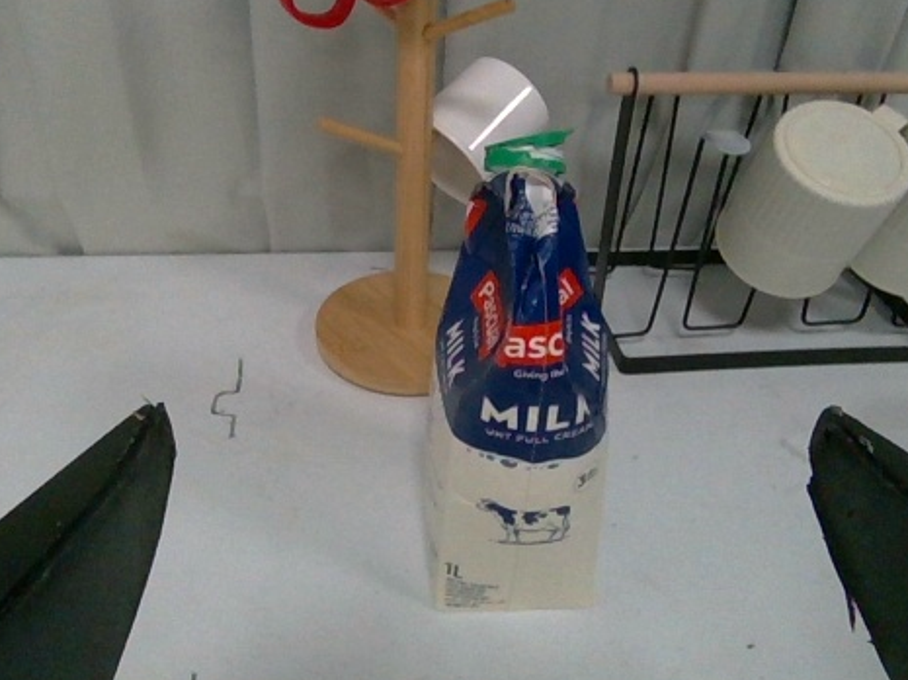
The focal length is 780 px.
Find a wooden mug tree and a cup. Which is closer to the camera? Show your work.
Wooden mug tree: at (377, 323), depth ~ 51.9 cm
Cup: at (828, 176), depth ~ 40.9 cm
Depths: 40.9 < 51.9
Closer: cup
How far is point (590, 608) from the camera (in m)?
0.36
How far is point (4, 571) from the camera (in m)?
0.07
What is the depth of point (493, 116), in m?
0.46
